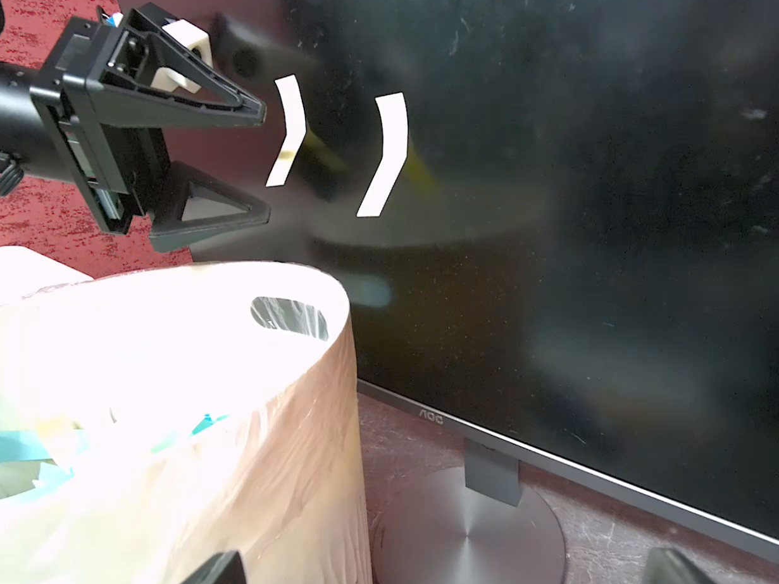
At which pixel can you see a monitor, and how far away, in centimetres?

column 693, row 226, 20.4 centimetres

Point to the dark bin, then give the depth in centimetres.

This photo doesn't show any dark bin.

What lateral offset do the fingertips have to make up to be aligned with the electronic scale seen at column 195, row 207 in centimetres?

I can't tell, because I don't see any electronic scale.

